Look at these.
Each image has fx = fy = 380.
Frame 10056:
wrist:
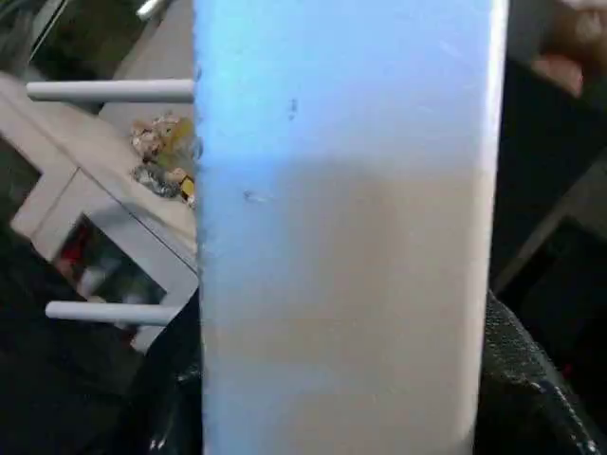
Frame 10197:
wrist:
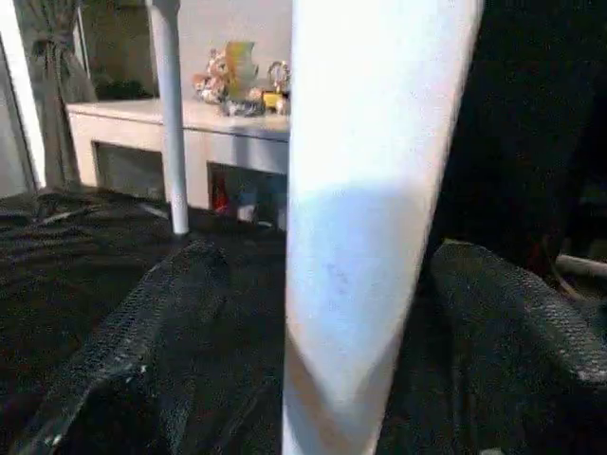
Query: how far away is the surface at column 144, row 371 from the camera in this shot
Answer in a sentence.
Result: I'd estimate 5.8 cm.
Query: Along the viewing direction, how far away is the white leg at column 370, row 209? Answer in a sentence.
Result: I'd estimate 8.0 cm.
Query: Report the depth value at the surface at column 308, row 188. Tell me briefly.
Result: Approximately 8.2 cm.
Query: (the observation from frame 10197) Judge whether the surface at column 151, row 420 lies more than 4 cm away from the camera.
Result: yes
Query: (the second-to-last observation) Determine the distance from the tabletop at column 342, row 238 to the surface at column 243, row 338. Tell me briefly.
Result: Just about 2.2 cm.
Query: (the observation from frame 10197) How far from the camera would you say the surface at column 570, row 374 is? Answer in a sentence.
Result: It's about 6.0 cm away.
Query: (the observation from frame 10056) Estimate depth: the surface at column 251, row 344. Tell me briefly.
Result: About 6.0 cm.
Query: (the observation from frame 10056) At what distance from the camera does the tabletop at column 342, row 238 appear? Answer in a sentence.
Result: The camera is 5.8 cm from the tabletop at column 342, row 238.
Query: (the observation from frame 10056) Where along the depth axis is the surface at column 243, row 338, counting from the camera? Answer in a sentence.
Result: It's about 6.0 cm away.
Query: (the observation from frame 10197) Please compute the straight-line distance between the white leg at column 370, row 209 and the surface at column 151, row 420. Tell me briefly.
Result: roughly 5.7 cm
